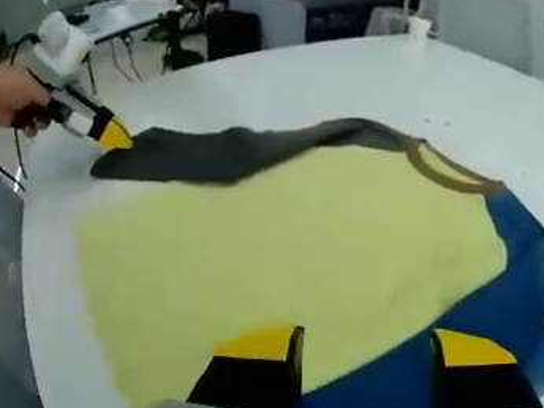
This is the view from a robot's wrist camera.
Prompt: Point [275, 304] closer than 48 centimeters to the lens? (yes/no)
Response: yes

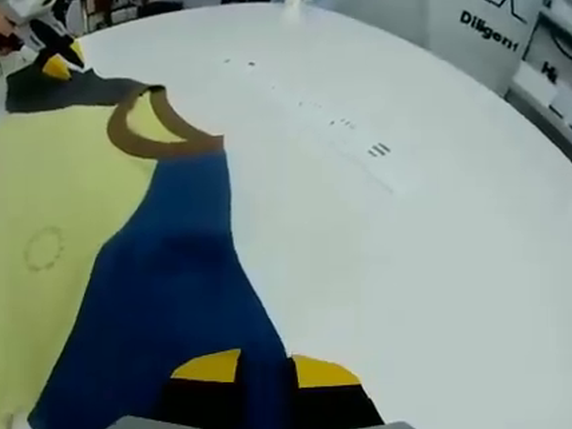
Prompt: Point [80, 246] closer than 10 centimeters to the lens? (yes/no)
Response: no

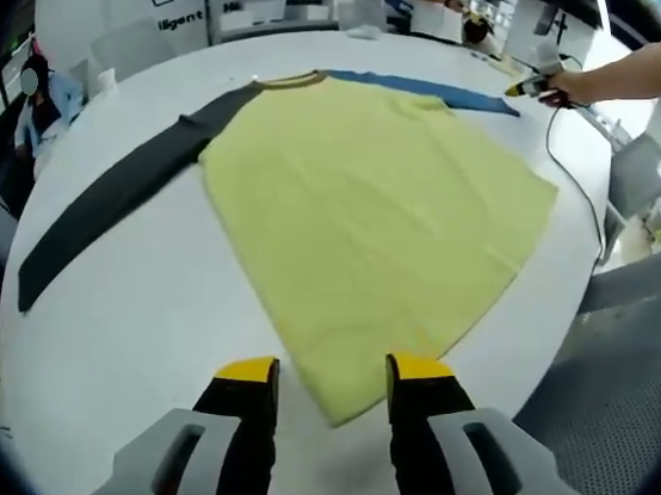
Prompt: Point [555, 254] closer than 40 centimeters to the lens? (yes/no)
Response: yes

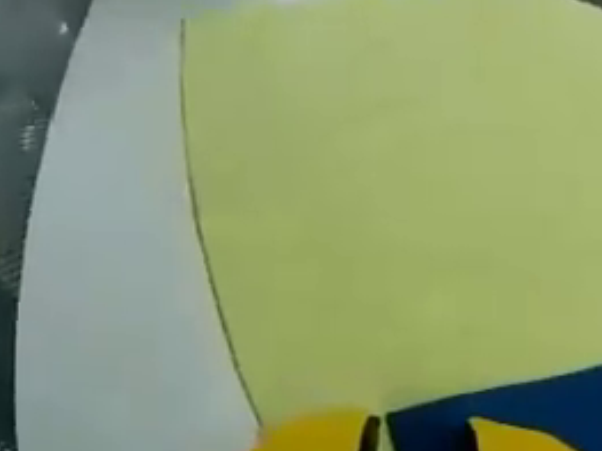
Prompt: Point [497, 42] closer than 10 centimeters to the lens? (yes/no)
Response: no

